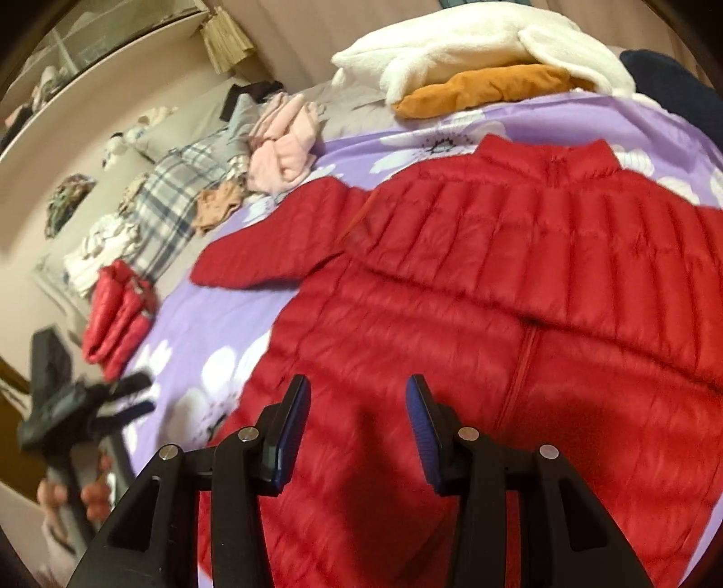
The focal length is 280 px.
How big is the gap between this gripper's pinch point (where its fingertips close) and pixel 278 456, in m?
0.065

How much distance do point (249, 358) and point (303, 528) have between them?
0.654 ft

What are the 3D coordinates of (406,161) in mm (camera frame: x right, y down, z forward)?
(76, -243, 406)

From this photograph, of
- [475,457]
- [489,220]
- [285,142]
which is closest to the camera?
[475,457]

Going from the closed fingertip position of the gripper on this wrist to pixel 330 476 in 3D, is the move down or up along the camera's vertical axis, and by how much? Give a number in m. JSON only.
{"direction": "down", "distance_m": 0.065}

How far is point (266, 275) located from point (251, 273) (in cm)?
5.2

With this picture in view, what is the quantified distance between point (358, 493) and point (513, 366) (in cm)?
11.6

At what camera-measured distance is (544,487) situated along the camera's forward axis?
49mm

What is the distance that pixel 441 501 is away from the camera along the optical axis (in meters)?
0.114

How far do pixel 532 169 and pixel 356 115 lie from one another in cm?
43.7

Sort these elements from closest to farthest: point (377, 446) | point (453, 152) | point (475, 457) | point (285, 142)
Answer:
point (475, 457) < point (377, 446) < point (453, 152) < point (285, 142)

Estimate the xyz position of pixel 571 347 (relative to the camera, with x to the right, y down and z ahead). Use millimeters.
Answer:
(127, 22, 131)

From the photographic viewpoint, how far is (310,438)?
0.171 m

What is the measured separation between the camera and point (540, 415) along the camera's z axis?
119mm

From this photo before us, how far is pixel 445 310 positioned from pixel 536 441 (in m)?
0.107

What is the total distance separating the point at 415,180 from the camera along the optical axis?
271 mm

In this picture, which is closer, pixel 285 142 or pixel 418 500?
pixel 418 500

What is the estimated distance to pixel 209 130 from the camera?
93.7cm

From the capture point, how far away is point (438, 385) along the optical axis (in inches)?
6.21

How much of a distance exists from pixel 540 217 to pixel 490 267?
0.227ft

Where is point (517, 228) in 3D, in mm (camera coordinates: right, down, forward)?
(123, -64, 187)

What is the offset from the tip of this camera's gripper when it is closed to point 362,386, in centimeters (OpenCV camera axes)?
(0.0, 1.4, 5.1)

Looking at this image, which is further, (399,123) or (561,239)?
(399,123)

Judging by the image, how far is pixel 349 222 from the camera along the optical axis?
290 mm

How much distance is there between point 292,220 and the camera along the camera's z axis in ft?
1.056

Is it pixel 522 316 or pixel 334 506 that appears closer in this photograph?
pixel 334 506

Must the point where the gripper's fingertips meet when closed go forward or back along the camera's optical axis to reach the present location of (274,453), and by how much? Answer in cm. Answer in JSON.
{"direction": "back", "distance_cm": 6.0}
